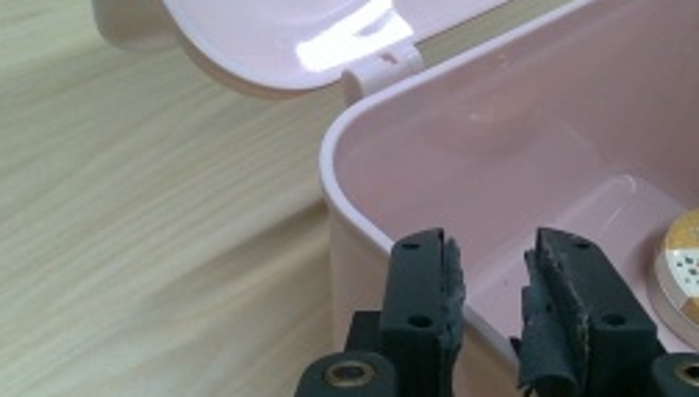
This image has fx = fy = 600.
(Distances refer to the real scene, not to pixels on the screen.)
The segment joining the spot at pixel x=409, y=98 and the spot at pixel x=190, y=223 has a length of 157 millimeters.
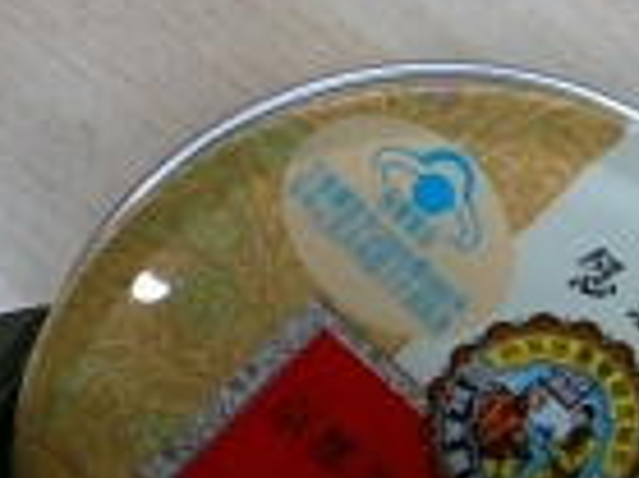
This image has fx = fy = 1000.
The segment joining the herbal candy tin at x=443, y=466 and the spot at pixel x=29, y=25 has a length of 59 millimeters.
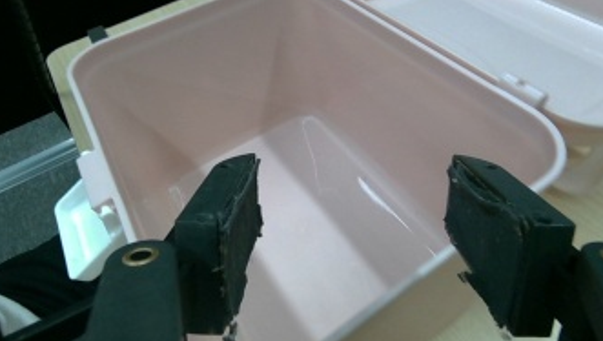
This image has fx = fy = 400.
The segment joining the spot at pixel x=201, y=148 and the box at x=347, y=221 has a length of 130 millimeters.
